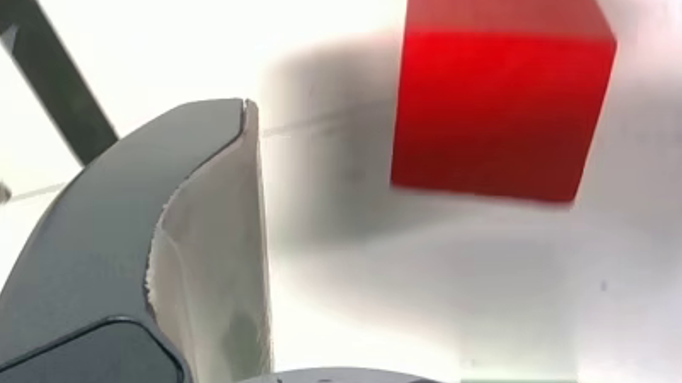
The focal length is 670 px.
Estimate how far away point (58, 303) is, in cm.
7.8
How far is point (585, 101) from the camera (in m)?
0.13
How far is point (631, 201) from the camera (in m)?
0.18
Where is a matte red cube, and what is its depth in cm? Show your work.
Pixel: (507, 57)
Edge pixels: (402, 73), (605, 93)
Size in the image = √((605 − 402)² + (93 − 73)²) = 204 px
True size ≈ 3.9 cm
Depth = focal length × true size / size in the image = 670 × 3.9 / 204 = 12.8 cm
